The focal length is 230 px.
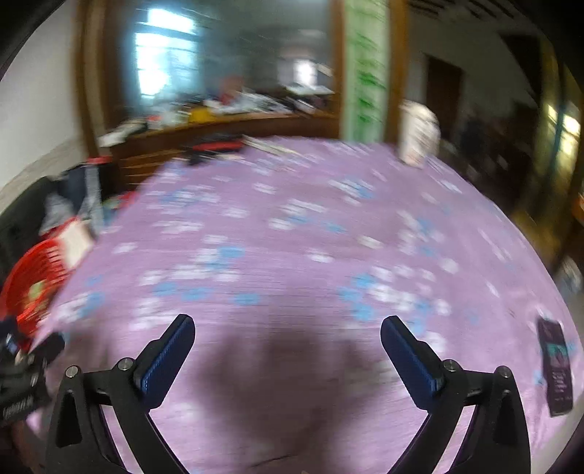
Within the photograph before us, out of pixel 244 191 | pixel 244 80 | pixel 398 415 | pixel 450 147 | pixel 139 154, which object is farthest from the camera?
pixel 450 147

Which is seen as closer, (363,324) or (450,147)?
(363,324)

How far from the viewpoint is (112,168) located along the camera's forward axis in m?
0.92

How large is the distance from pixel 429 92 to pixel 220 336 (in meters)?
4.72

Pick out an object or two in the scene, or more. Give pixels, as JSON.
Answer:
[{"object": "dark flat packet", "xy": [557, 368]}]

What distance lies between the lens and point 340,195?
15.48 inches

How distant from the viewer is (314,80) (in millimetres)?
772

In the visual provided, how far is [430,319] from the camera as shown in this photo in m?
0.20

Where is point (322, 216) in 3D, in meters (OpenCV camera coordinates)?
(0.053, -0.054, 0.340)

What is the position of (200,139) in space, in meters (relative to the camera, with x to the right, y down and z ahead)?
(-0.271, -0.349, 0.594)

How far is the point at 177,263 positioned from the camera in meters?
0.27

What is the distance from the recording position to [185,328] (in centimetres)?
9.3

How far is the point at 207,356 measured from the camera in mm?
177

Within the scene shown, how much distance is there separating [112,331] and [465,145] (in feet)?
11.44

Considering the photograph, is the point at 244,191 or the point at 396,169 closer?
the point at 244,191

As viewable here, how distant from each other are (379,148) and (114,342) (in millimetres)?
825

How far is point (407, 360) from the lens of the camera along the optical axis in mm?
75

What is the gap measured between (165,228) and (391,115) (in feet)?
3.10
